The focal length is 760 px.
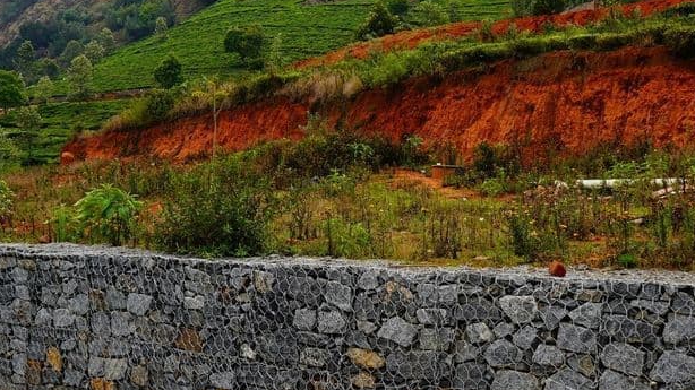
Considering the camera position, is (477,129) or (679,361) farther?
(477,129)

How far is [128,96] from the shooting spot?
54687mm

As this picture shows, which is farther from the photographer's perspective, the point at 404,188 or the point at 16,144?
the point at 16,144

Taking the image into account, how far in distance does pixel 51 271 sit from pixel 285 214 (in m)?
3.56

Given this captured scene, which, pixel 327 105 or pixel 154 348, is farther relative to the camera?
pixel 327 105

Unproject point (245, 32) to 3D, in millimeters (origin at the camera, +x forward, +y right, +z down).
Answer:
(52807, -7015, -11188)

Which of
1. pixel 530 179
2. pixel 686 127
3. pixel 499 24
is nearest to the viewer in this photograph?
pixel 530 179

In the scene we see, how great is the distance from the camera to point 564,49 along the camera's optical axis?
66.3ft

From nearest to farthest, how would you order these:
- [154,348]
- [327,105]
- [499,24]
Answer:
[154,348] < [327,105] < [499,24]

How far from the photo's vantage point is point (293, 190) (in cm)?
1291

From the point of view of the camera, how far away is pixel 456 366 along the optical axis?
5.92 metres

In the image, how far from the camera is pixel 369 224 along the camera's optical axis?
9328 mm

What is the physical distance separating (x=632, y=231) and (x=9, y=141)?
40.6 meters

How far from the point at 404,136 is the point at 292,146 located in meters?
3.55

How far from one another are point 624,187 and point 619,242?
146 inches

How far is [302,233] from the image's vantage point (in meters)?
9.12

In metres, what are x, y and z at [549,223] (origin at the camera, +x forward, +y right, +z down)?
(8.38, 2.23, 0.31)

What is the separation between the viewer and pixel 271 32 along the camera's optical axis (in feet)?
201

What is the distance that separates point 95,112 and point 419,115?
3515 cm

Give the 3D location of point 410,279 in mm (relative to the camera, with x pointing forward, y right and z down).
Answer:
(6129, 508, 684)

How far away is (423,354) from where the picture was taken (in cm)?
604

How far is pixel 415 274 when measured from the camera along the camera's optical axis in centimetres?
614

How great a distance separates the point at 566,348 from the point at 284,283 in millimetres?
2490
